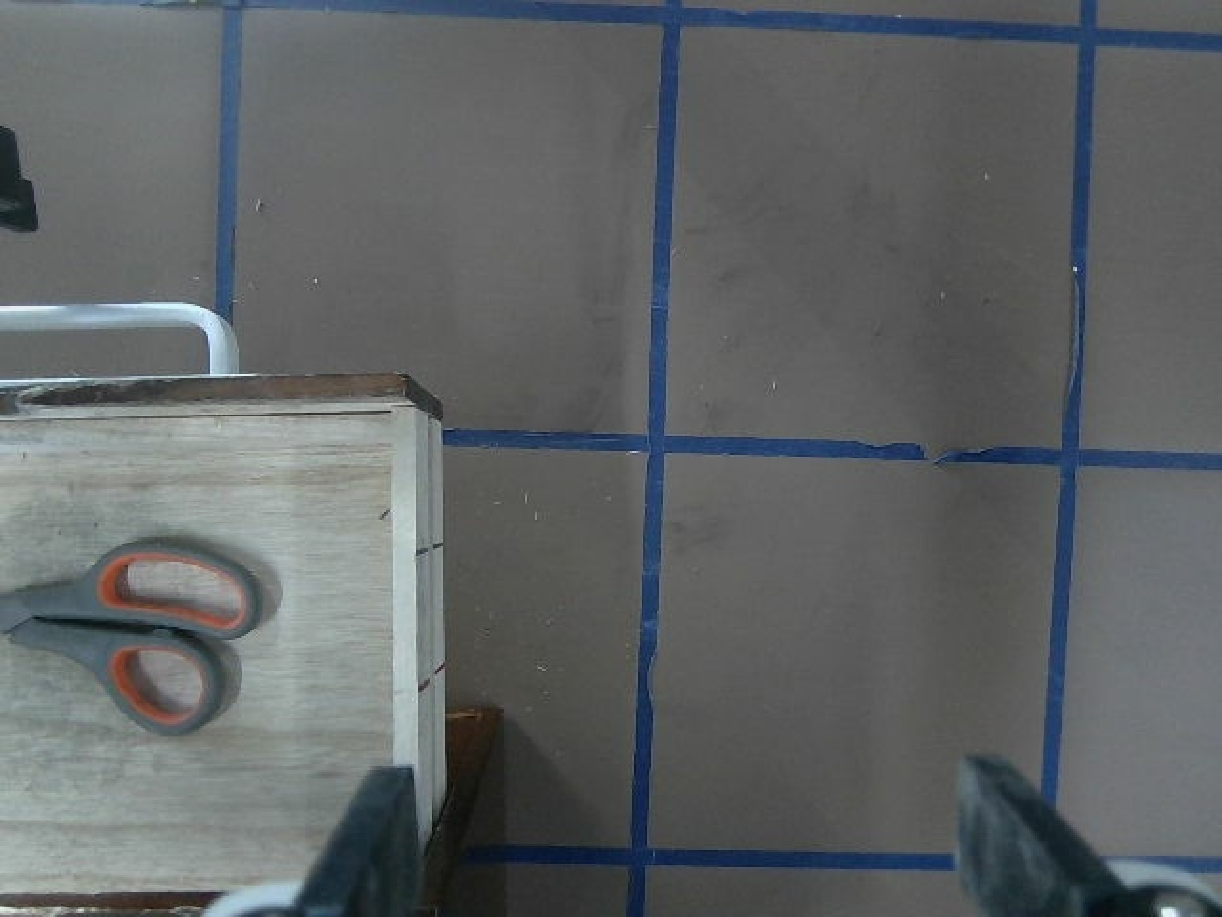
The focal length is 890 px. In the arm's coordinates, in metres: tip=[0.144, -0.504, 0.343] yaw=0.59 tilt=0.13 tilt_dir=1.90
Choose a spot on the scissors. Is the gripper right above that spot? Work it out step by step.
Scissors: pixel (90, 619)
Spot straight below the gripper: (622, 579)
Gap right in the picture ≈ -0.227 m
Gap up in the picture ≈ 0.002 m
Picture right, in the arm's axes = (cos(yaw), sin(yaw)) = (cos(0.59), sin(0.59)) = (0.831, 0.556)
Picture up, in the arm's axes = (-sin(yaw), cos(yaw)) = (-0.556, 0.831)
Move = gap right · picture right + gap up · picture up = -0.227 · (0.831, 0.556) + 0.002 · (-0.556, 0.831) = (-0.190, -0.125) m
New position = tip + move = (0.144, -0.504) + (-0.190, -0.125) = (-0.046, -0.629) m
Distance to move = √((-0.190)² + (-0.125)²) = 0.227 m
Lined up (within 0.02 m)? 0.227 ≥ 0.02, so no
